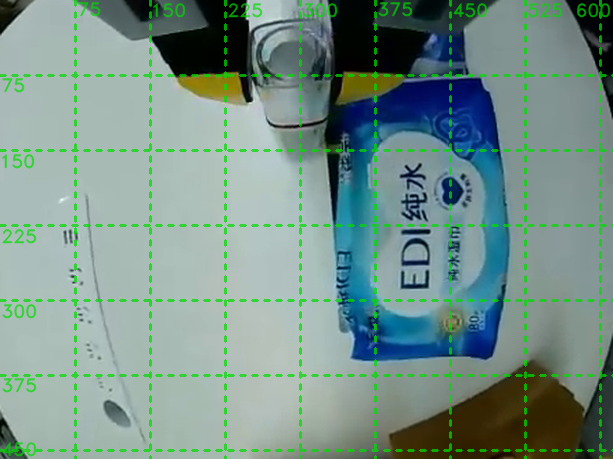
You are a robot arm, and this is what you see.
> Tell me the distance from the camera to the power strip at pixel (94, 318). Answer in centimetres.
23.1 cm.
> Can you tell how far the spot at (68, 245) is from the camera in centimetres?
22.9 cm.
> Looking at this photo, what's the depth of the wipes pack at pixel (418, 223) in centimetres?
16.2 cm.
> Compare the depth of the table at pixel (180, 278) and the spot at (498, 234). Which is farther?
The table at pixel (180, 278).
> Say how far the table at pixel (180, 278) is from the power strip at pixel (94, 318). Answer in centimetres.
12.6 cm.
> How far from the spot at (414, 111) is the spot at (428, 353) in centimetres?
15.0 cm.
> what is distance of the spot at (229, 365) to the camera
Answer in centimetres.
21.9 cm.
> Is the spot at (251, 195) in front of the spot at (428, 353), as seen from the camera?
No.
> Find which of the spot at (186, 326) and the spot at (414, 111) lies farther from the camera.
The spot at (186, 326).
